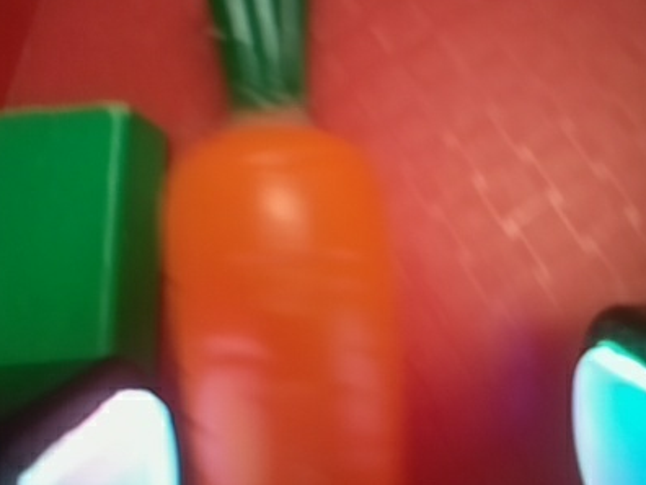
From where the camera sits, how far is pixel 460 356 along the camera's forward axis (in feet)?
0.28

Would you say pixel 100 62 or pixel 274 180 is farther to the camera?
pixel 100 62

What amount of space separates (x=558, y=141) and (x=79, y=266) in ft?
0.25

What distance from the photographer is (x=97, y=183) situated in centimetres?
7.9

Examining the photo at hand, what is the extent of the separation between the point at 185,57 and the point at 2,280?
1.84 inches

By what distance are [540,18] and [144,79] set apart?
71 mm

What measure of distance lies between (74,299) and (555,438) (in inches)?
2.90

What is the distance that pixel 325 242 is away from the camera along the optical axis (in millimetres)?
68

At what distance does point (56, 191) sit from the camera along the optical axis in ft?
0.26

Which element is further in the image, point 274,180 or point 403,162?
point 403,162

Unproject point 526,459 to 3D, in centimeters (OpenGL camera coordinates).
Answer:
(3.1, -3.4, -8.2)

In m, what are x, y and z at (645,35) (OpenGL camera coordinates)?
(0.055, 0.035, -0.083)

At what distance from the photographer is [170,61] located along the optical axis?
9.6 centimetres

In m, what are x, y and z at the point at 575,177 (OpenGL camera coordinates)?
(0.041, 0.010, -0.084)

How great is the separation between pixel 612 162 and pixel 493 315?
32 millimetres

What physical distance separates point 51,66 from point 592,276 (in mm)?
103

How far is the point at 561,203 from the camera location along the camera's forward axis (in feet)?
0.27

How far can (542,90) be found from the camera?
86mm

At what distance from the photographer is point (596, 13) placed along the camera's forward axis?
8.5 centimetres

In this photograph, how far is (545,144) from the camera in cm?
8.5
